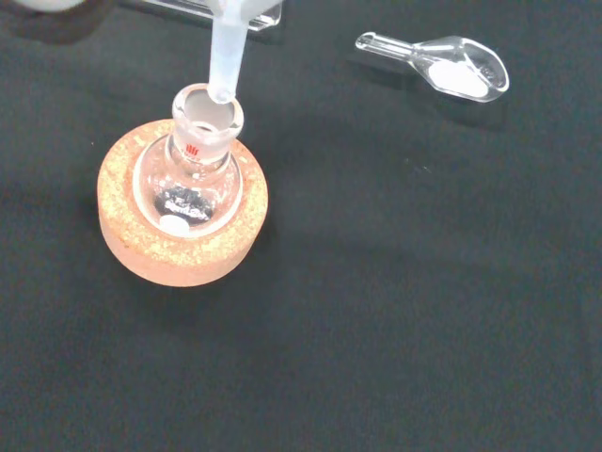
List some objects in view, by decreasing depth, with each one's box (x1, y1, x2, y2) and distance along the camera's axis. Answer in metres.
glass weighing funnel: [356, 32, 510, 103], 0.382 m
glass round-bottom flask: [133, 84, 244, 238], 0.249 m

